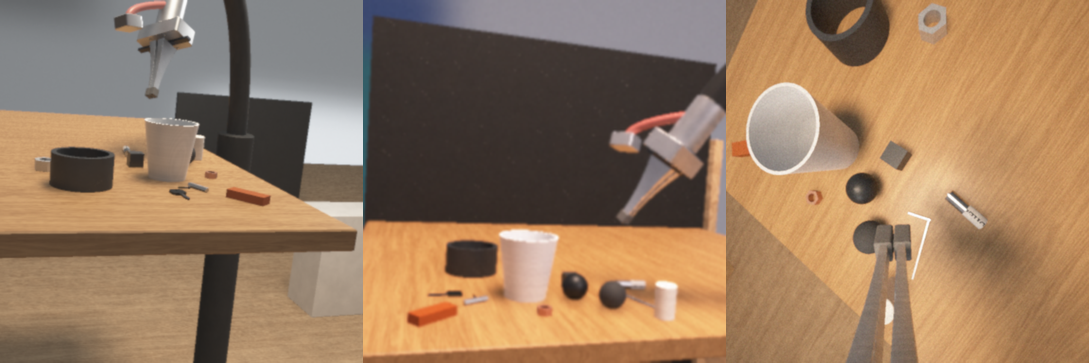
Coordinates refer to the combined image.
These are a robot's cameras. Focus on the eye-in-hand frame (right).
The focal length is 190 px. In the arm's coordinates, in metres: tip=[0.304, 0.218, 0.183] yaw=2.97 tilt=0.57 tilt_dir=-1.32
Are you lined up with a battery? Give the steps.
Battery: pixel (966, 209)
Where the gripper would land: (925, 209)
Error right in the picture: about 0.048 m
Error up in the picture: about 0.001 m
Picture right, in the arm's axes = (cos(yaw), sin(yaw)) = (cos(2.97), sin(2.97)) = (-0.985, 0.171)
Picture up, in the arm's axes = (-sin(yaw), cos(yaw)) = (-0.171, -0.985)
Move = error right * picture right + error up * picture up = 0.048 * (-0.985, 0.171) + 0.001 * (-0.171, -0.985) = (-0.047, 0.007) m
New position = tip + move = (0.304, 0.218) + (-0.047, 0.007) = (0.257, 0.225) m
Distance to move = sqrt((-0.047)^2 + 0.007^2) = 0.048 m
Lined up (within 0.02 m)? 0.048 >= 0.02, so no
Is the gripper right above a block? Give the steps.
Block: pixel (895, 156)
Where the gripper would land: (925, 209)
Error right in the picture: about -0.029 m
Error up in the picture: about 0.065 m
Picture right, in the arm's axes = (cos(yaw), sin(yaw)) = (cos(2.97), sin(2.97)) = (-0.985, 0.171)
Picture up, in the arm's axes = (-sin(yaw), cos(yaw)) = (-0.171, -0.985)
Move = error right * picture right + error up * picture up = -0.029 * (-0.985, 0.171) + 0.065 * (-0.171, -0.985) = (0.017, -0.069) m
New position = tip + move = (0.304, 0.218) + (0.017, -0.069) = (0.321, 0.149) m
Distance to move = sqrt(0.017^2 + (-0.069)^2) = 0.071 m
Lined up (within 0.02 m)? 0.071 >= 0.02, so no
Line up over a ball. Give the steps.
Ball: pixel (865, 236)
Where the gripper would land: (925, 209)
Error right in the picture: about -0.063 m
Error up in the picture: about -0.025 m
Picture right, in the arm's axes = (cos(yaw), sin(yaw)) = (cos(2.97), sin(2.97)) = (-0.985, 0.171)
Picture up, in the arm's axes = (-sin(yaw), cos(yaw)) = (-0.171, -0.985)
Move = error right * picture right + error up * picture up = -0.063 * (-0.985, 0.171) + (-0.025) * (-0.171, -0.985) = (0.066, 0.014) m
New position = tip + move = (0.304, 0.218) + (0.066, 0.014) = (0.370, 0.232) m
Distance to move = sqrt(0.066^2 + 0.014^2) = 0.067 m
Lined up already (within 0.02 m)? 0.067 >= 0.02, so no
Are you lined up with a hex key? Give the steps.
Hex key: pixel (922, 242)
Where the gripper would land: (925, 209)
Error right in the picture: about -0.006 m
Error up in the picture: about -0.039 m
Picture right, in the arm's axes = (cos(yaw), sin(yaw)) = (cos(2.97), sin(2.97)) = (-0.985, 0.171)
Picture up, in the arm's axes = (-sin(yaw), cos(yaw)) = (-0.171, -0.985)
Move = error right * picture right + error up * picture up = -0.006 * (-0.985, 0.171) + (-0.039) * (-0.171, -0.985) = (0.013, 0.037) m
New position = tip + move = (0.304, 0.218) + (0.013, 0.037) = (0.317, 0.255) m
Distance to move = sqrt(0.013^2 + 0.037^2) = 0.039 m
Lined up (within 0.02 m)? 0.039 >= 0.02, so no
